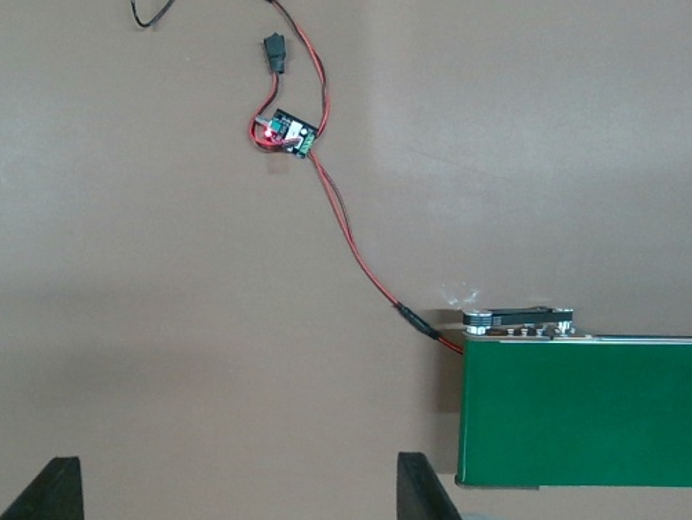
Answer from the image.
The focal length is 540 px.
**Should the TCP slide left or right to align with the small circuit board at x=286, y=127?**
Right

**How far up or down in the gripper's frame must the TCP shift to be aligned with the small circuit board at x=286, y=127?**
Up by 16.9 cm

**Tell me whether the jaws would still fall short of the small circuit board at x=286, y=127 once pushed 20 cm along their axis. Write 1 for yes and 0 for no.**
1

